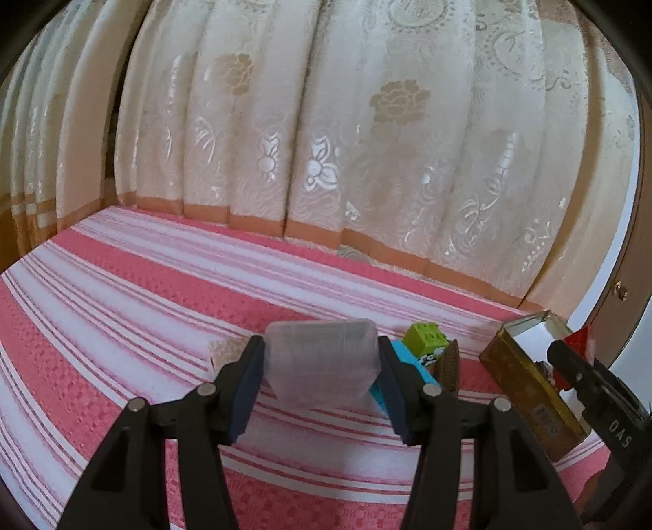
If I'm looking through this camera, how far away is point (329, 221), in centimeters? 37.0 cm
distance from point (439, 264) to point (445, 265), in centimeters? 1.2 cm
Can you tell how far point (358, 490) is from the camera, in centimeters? 11.6 cm
